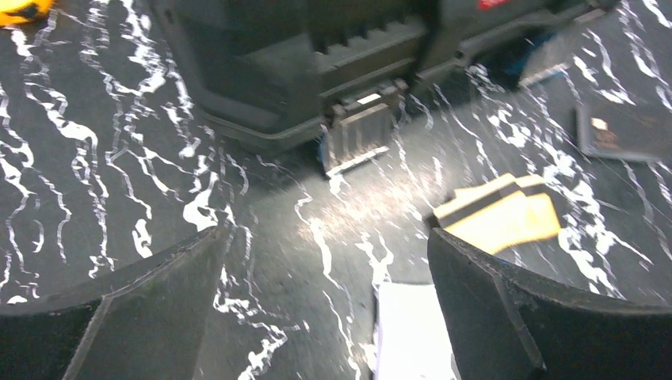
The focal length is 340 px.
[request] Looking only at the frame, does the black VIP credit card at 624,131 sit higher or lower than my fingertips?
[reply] higher
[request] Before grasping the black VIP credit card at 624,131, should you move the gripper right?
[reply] yep
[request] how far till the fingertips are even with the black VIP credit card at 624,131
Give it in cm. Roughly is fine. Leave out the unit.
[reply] 18
